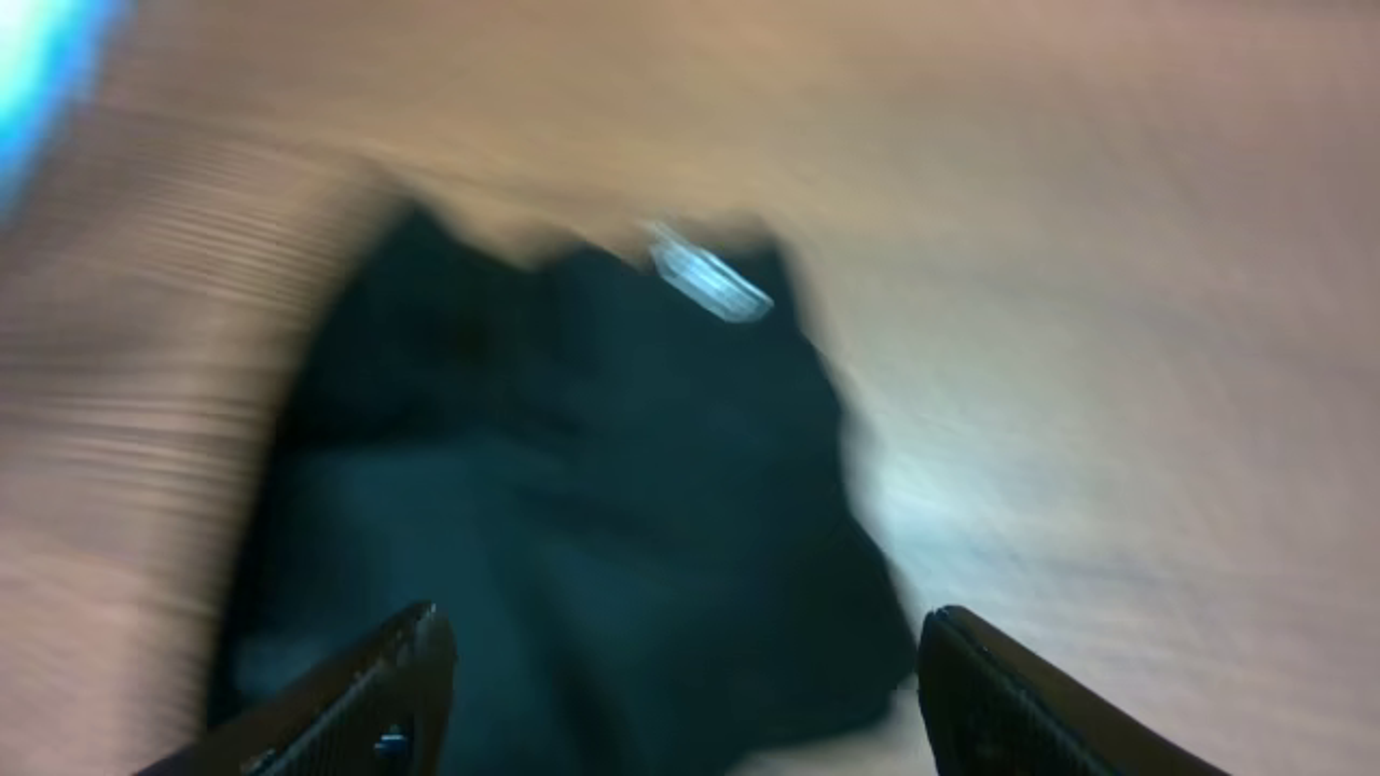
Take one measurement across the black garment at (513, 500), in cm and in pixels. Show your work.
True size: about 24.6 cm
Edges: (269, 475), (867, 537)
Apparent size = sqrt((867 - 269)^2 + (537 - 475)^2) = 601 px
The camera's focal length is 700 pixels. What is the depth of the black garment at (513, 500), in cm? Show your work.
Distance from the camera = focal length * true size / apparent size = 700 * 24.6 / 601 = 28.7 cm
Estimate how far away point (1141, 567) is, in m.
0.233
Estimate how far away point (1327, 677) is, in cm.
21.5
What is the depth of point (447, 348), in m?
0.302
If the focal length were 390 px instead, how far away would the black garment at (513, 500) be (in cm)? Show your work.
Distance from the camera = focal length * true size / apparent size = 390 * 24.6 / 601 = 16.0 cm
